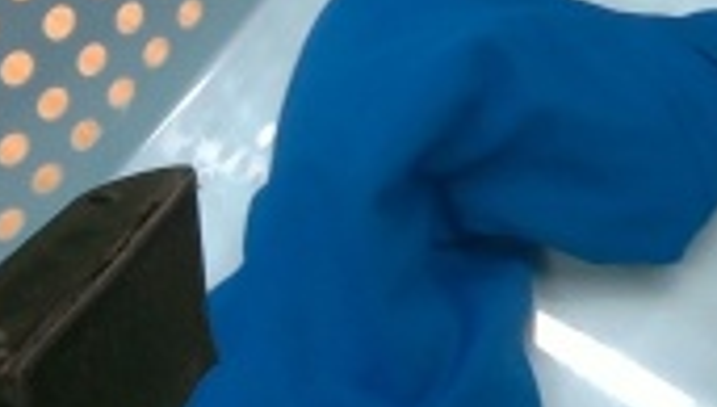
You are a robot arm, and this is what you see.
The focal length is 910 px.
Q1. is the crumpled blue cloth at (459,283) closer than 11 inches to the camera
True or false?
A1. true

